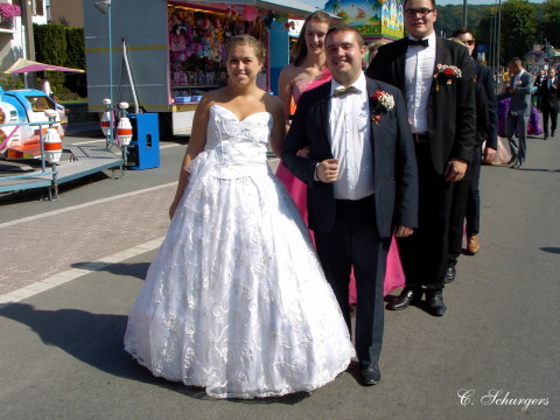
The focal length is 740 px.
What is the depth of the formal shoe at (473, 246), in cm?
643.9
